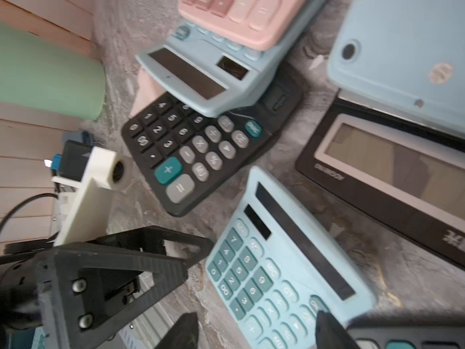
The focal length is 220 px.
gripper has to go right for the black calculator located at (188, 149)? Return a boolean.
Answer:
false
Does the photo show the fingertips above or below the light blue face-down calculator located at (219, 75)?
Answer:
below
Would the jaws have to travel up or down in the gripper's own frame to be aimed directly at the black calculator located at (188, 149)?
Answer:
up
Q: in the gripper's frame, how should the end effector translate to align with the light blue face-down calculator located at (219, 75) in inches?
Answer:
1.3 inches to the left, 3.5 inches up
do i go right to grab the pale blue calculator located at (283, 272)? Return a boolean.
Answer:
true
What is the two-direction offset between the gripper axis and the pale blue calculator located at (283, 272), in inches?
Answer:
0.7 inches to the right, 1.7 inches down
